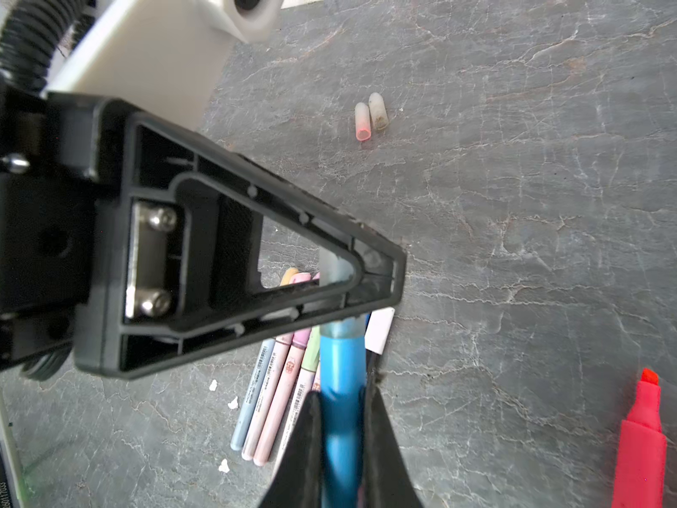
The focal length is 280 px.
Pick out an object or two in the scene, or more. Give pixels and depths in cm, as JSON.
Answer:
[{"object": "blue pen", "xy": [342, 356], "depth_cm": 8.7}, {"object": "table", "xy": [540, 263], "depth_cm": 19.1}]

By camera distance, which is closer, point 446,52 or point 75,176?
point 75,176

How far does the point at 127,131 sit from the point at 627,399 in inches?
9.42

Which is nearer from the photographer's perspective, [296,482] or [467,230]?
[296,482]

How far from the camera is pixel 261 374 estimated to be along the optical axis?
9.37 inches

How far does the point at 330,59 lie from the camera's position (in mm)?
383

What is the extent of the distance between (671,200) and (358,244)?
21.8 cm

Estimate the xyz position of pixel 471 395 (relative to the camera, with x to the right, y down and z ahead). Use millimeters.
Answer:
(83, 82, 180)

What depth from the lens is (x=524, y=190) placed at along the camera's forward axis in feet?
0.697

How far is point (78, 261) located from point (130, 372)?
0.029m

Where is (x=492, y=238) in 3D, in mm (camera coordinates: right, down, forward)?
(113, -11, 210)

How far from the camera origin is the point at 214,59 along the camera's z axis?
0.334 ft

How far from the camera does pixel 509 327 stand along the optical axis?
0.607 feet

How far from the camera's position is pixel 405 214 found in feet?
0.809

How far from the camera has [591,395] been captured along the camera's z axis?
15.8cm

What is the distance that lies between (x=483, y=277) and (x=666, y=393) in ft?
0.323

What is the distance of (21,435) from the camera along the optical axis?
36.2 centimetres

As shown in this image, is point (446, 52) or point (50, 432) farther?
point (50, 432)
